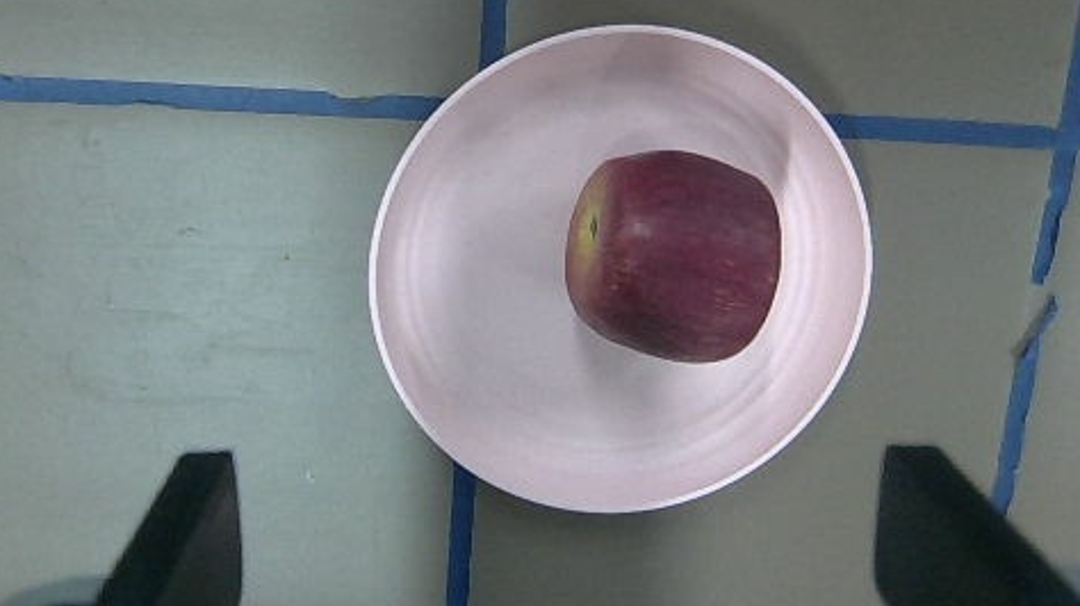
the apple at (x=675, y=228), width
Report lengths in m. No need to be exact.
0.08 m
